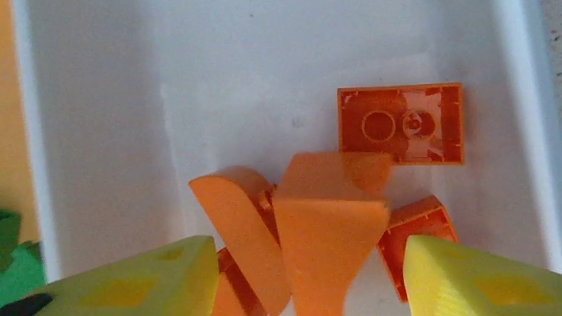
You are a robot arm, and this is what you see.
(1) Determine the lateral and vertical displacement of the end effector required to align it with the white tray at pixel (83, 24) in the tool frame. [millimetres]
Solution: left 90 mm and up 39 mm
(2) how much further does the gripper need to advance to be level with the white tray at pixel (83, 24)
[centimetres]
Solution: 8.0 cm
